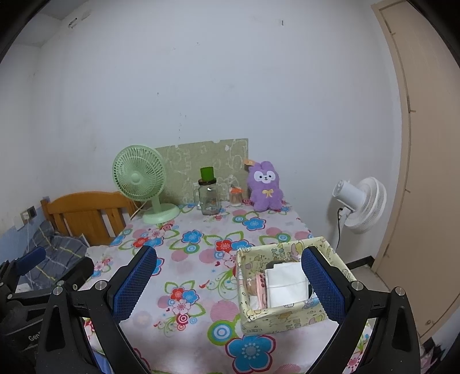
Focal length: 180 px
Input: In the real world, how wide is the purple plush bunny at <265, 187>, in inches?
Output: 4.9 inches
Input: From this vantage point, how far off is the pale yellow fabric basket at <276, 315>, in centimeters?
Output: 20.2 centimeters
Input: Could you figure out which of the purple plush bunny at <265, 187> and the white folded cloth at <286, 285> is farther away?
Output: the purple plush bunny
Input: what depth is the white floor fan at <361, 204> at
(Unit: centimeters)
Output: 65.2 centimeters
